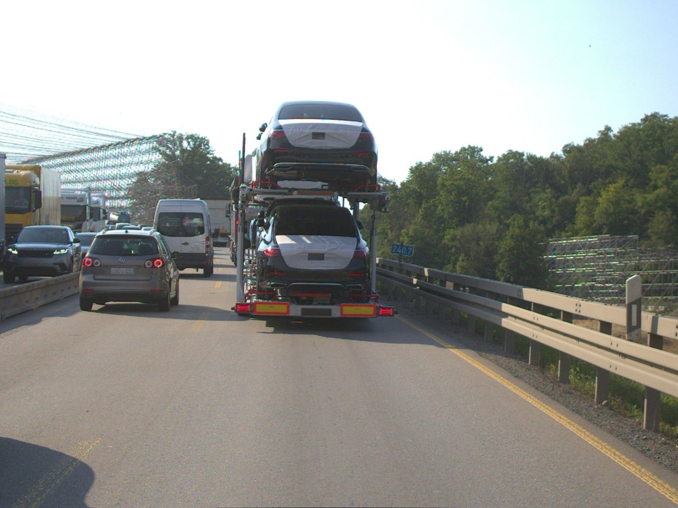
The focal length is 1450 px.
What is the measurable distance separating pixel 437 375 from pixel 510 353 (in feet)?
12.7

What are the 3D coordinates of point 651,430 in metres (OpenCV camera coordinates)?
(2.64, 1.48, 12.31)

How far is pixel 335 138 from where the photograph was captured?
22461 mm

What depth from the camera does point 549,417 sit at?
12276 millimetres

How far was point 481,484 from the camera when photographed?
8928mm

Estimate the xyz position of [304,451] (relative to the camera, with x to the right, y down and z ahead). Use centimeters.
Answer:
(-24, 136, 1008)

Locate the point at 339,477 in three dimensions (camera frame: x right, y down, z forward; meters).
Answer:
(0.00, 1.39, 9.09)

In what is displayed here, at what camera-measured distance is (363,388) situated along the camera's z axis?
14.5 meters

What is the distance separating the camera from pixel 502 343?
2198 centimetres

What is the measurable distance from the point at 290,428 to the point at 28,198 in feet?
151

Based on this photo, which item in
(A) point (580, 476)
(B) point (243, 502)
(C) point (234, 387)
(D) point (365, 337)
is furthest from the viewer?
(D) point (365, 337)

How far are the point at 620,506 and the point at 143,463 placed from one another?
319cm

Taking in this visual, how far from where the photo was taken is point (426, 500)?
8356 mm

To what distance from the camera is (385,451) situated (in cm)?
1025

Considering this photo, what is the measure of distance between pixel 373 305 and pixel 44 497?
14607 mm

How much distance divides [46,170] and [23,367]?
40143 millimetres

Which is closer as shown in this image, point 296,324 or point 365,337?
point 365,337

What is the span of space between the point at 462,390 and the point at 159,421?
3.93 meters

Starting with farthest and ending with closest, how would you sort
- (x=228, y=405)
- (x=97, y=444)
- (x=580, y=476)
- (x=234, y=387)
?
(x=234, y=387) → (x=228, y=405) → (x=97, y=444) → (x=580, y=476)

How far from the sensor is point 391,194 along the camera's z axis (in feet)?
77.7

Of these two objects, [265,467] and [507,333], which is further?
[507,333]

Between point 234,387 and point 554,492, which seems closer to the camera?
point 554,492

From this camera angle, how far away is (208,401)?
43.0ft
